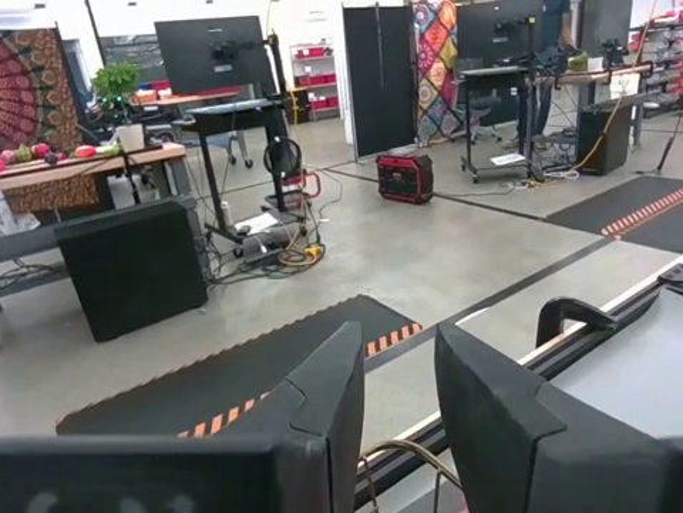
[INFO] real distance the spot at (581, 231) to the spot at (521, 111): 1.72m.
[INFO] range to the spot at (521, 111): 4.12m.
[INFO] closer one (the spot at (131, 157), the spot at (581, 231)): The spot at (131, 157).
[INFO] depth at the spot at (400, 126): 5.30m.
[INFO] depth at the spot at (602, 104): 3.87m.
